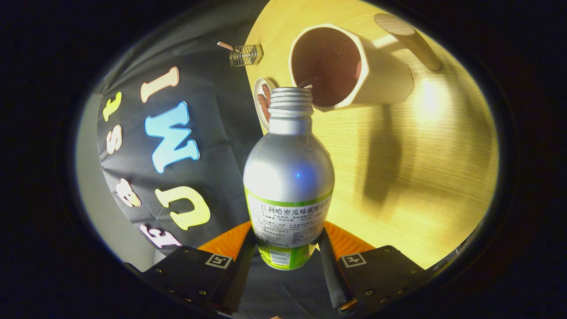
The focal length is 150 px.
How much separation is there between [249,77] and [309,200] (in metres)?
0.71

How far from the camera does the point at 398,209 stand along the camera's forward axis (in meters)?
0.18

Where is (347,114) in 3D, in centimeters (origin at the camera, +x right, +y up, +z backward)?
(10.2, 10.0, -22.4)

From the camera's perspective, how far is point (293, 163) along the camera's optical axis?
77mm

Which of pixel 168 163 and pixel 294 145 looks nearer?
pixel 294 145

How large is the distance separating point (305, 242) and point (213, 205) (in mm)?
759

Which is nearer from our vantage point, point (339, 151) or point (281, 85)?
point (339, 151)

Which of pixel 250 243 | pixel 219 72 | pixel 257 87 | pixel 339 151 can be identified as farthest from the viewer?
pixel 219 72

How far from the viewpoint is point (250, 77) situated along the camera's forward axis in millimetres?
543

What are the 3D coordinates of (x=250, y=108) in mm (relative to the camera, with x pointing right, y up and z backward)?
(-195, 339, -683)

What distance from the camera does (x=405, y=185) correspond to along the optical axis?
0.537 ft

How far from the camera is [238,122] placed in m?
0.68

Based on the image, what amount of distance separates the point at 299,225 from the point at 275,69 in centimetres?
45.4

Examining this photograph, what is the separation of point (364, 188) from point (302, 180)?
0.22 m

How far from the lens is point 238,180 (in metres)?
0.73

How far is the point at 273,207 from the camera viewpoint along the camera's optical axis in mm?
82

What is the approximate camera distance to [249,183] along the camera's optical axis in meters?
0.09

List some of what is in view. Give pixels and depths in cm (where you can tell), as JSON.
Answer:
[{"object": "pale wooden table", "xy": [398, 168], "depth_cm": 16.9}, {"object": "coaster", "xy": [263, 99], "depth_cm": 46.8}, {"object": "silver bottle", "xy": [288, 177], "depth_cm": 7.6}, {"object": "white cup", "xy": [354, 71]}]
